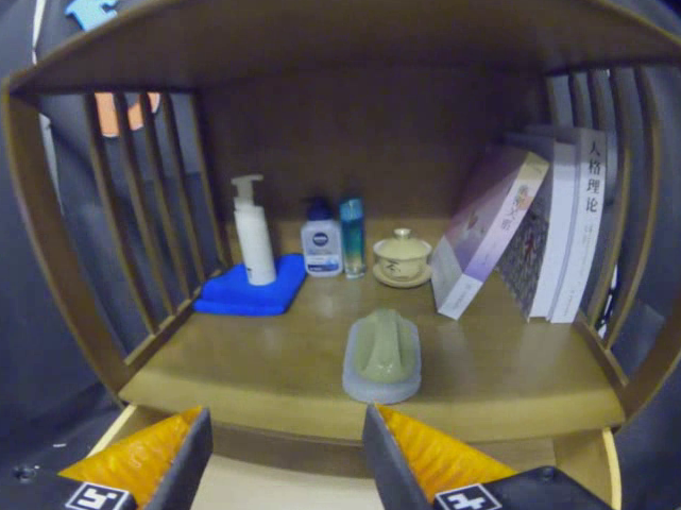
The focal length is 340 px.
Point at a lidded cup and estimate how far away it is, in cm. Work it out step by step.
Pixel: (401, 257)
Opposite edges: (374, 257), (429, 259)
Apparent size = √((429 − 374)² + (259 − 257)²) = 55 px
True size ≈ 7.6 cm
Depth = focal length × true size / apparent size = 340 × 7.6 / 55 = 47.0 cm
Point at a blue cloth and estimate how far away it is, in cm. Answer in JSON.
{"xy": [249, 298], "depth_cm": 46.1}
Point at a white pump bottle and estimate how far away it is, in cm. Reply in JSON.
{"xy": [251, 232], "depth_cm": 48.8}
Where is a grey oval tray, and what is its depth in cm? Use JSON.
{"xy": [382, 390], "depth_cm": 27.5}
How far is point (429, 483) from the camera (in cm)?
7.5
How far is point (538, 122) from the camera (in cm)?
34.0
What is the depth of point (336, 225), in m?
0.497
